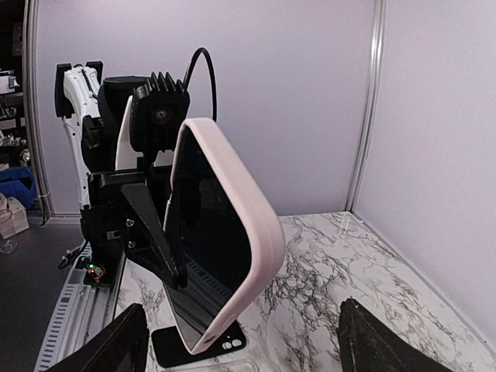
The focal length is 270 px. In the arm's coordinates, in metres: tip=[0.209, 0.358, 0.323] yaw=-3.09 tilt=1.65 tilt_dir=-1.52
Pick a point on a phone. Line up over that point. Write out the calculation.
Phone: pixel (225, 224)
Going straight down, the gripper lands at: (244, 319)
Offset right in the image ~ -0.010 m
Offset up in the image ~ 0.021 m
Image right, in the arm's axes = (cos(yaw), sin(yaw)) = (cos(-3.09), sin(-3.09)) = (-0.999, -0.052)
Image up, in the arm's axes = (-sin(yaw), cos(yaw)) = (0.052, -0.999)
Move = offset right * image right + offset up * image up = -0.010 * (-0.999, -0.052) + 0.021 * (0.052, -0.999) = (0.011, -0.020) m
Target = tip + move = (0.209, 0.358) + (0.011, -0.020) = (0.220, 0.338) m
Length of the move = sqrt(0.011**2 + (-0.020)**2) = 0.023 m
Already lined up (within 0.02 m)? 0.023 >= 0.02, so no
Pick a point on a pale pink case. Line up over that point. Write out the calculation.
Pale pink case: pixel (256, 212)
Going straight down, the gripper lands at: (244, 319)
Offset right in the image ~ 0.001 m
Offset up in the image ~ 0.012 m
Image right, in the arm's axes = (cos(yaw), sin(yaw)) = (cos(-3.09), sin(-3.09)) = (-0.999, -0.052)
Image up, in the arm's axes = (-sin(yaw), cos(yaw)) = (0.052, -0.999)
Move = offset right * image right + offset up * image up = 0.001 * (-0.999, -0.052) + 0.012 * (0.052, -0.999) = (0.000, -0.012) m
Target = tip + move = (0.209, 0.358) + (0.000, -0.012) = (0.209, 0.346) m
Length of the move = sqrt(0.000**2 + (-0.012)**2) = 0.012 m
Already lined up (within 0.02 m)? 0.012 < 0.02, so yes
